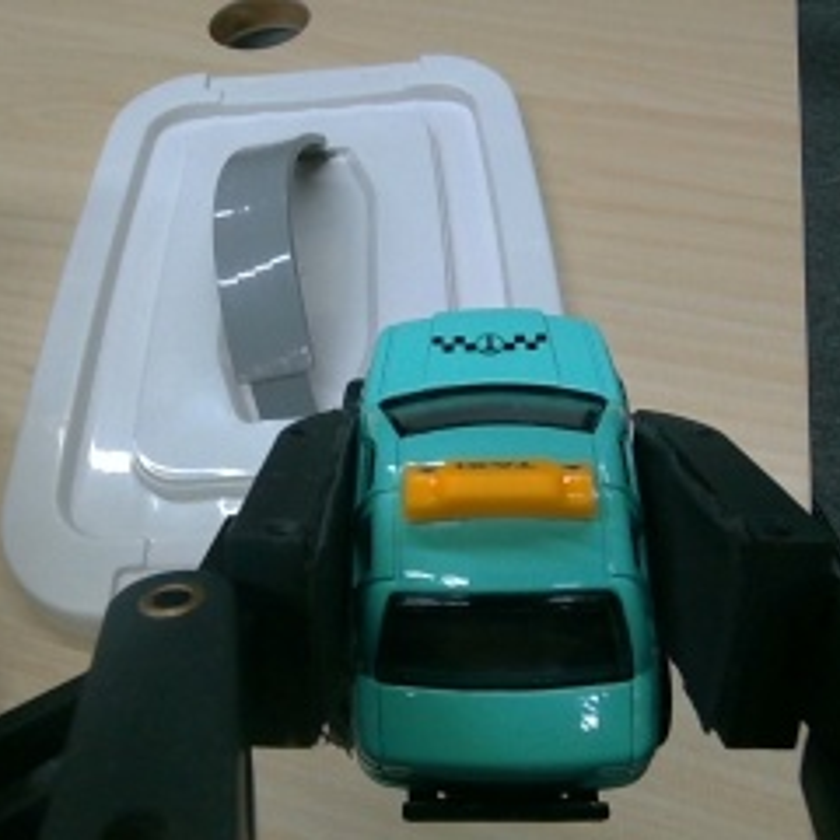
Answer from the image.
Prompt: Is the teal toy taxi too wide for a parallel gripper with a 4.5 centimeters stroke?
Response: Nope

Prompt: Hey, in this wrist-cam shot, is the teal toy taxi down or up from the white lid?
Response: Down

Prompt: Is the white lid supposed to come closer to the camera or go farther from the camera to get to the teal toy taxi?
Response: Closer

